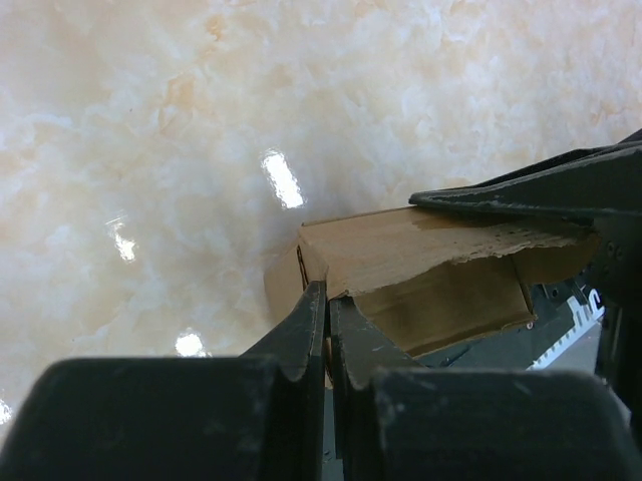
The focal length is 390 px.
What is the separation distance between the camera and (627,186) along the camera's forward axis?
10.9 centimetres

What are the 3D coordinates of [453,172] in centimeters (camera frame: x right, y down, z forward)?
(10.4, -5.6, 32.0)

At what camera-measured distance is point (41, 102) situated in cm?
20.7

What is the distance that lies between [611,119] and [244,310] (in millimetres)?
417

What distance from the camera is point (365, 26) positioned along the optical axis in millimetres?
285

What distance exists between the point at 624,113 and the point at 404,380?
0.510 m

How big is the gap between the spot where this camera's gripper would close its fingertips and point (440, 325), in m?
0.063

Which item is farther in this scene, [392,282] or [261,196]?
[261,196]

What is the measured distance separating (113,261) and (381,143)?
19.6 centimetres

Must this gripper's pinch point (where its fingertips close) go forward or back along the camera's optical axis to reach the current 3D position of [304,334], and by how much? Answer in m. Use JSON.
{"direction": "back", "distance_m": 0.057}

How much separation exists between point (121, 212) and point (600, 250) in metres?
0.241

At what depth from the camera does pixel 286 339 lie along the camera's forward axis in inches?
3.54

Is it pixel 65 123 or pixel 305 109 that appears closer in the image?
pixel 65 123

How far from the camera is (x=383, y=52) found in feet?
0.956

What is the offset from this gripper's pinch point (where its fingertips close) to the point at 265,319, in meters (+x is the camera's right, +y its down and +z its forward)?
(-0.041, 0.032, 0.110)

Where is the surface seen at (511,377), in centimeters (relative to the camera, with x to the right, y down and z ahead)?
(1.6, 1.2, 3.3)

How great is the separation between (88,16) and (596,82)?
17.44 inches

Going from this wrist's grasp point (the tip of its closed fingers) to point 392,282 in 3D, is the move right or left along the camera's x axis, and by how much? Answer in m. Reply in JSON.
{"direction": "right", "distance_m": 0.019}

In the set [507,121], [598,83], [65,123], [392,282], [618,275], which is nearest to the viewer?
[392,282]

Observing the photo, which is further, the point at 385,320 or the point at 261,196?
the point at 261,196

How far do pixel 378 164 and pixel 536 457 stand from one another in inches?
10.76

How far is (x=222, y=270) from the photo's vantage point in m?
0.247

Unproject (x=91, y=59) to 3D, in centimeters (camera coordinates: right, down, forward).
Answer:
(-13.1, -10.1, 21.6)

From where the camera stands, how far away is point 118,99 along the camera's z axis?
222 mm

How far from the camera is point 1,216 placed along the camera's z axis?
0.661ft

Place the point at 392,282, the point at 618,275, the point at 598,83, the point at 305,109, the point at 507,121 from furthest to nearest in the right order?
the point at 598,83 → the point at 507,121 → the point at 305,109 → the point at 618,275 → the point at 392,282

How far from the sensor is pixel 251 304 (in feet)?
0.838
